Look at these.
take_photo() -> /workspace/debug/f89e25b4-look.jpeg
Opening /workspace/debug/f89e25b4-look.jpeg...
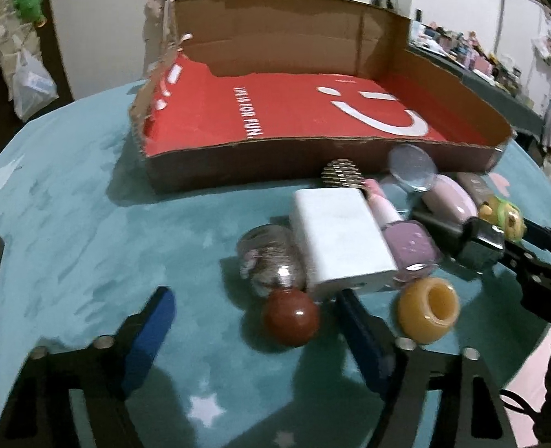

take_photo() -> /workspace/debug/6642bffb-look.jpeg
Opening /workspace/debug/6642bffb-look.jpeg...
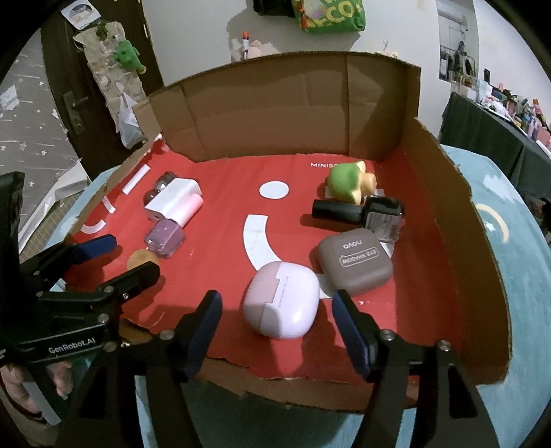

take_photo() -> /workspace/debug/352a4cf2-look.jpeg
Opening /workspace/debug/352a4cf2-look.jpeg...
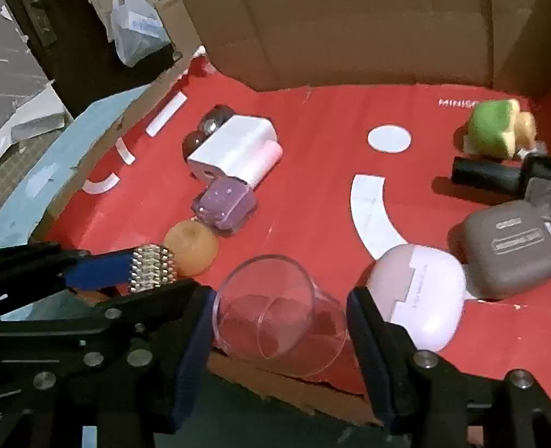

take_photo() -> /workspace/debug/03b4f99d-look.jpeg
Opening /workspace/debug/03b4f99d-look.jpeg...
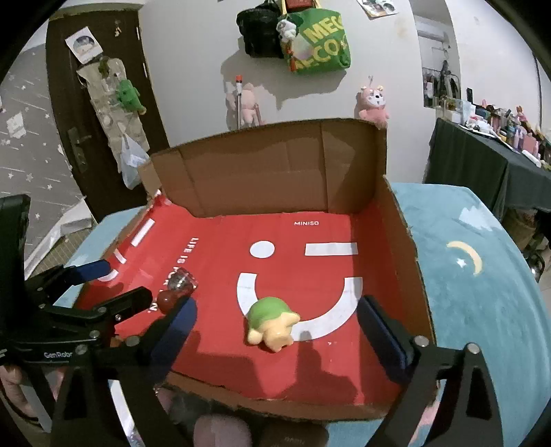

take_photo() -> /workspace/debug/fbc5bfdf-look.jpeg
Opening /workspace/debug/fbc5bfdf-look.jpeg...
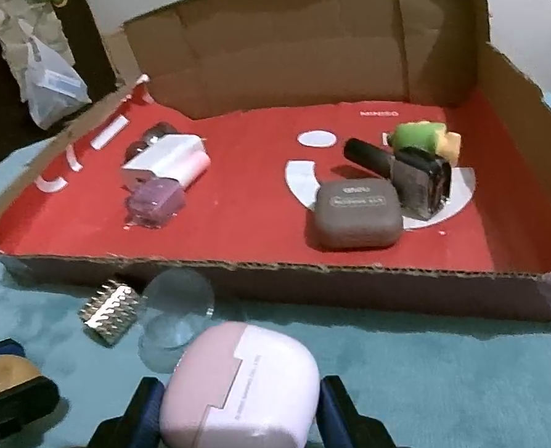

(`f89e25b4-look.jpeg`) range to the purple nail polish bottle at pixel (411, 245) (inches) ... 5.0
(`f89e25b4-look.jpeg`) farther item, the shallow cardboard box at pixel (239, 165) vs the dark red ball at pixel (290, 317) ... shallow cardboard box
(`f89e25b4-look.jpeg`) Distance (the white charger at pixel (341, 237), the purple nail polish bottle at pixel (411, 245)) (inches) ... 1.8
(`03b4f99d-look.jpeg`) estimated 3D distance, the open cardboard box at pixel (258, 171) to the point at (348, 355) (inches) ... 9.9
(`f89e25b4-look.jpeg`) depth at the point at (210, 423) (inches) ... 3.2
